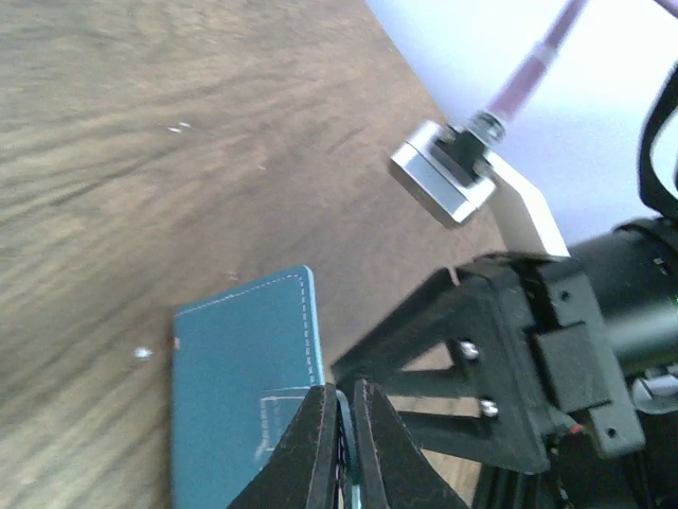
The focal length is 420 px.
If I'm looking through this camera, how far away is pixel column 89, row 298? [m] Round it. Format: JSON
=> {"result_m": 0.18}
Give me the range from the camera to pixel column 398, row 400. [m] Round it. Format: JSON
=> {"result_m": 0.27}
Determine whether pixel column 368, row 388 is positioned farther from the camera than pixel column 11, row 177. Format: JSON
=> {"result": false}
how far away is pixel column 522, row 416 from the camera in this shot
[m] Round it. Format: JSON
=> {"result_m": 0.13}
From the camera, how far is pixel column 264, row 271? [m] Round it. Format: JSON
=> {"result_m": 0.24}
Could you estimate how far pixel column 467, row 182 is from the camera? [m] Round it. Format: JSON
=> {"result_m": 0.16}
